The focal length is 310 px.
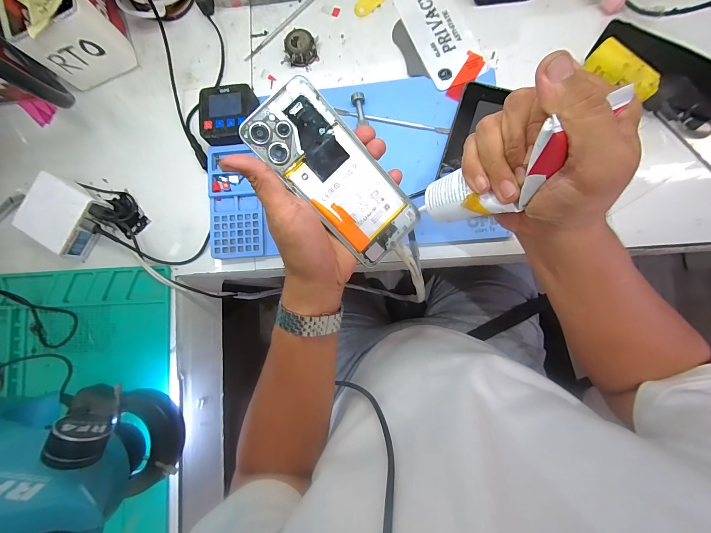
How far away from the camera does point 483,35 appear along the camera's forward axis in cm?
40.2

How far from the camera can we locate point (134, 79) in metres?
0.453

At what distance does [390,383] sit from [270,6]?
1.761 feet

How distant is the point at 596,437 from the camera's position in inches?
8.95

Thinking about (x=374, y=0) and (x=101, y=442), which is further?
(x=374, y=0)

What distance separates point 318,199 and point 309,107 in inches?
3.08

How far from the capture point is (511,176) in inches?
8.02

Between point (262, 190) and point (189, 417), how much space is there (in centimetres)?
36.2

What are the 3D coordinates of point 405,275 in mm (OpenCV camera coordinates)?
(183, 33, 1120)

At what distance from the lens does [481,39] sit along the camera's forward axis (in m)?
0.401

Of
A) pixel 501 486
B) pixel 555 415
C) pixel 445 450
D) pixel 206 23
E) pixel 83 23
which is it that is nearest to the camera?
pixel 501 486

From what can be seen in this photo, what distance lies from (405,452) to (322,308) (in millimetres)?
140

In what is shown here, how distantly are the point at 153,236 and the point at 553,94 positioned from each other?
468 mm

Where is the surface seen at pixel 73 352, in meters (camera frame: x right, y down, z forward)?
(-0.383, 0.116, 0.416)

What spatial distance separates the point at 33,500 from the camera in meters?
0.161

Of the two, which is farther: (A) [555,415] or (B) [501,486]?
(A) [555,415]

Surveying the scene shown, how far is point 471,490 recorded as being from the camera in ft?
0.649

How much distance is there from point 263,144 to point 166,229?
0.818ft

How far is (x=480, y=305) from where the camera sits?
1.747ft

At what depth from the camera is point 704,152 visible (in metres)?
0.364

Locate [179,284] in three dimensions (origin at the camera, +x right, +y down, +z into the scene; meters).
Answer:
(-0.240, 0.024, 0.418)

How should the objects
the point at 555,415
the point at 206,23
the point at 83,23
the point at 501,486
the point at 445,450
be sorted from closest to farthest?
the point at 501,486, the point at 445,450, the point at 555,415, the point at 83,23, the point at 206,23

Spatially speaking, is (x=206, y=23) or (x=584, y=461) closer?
(x=584, y=461)
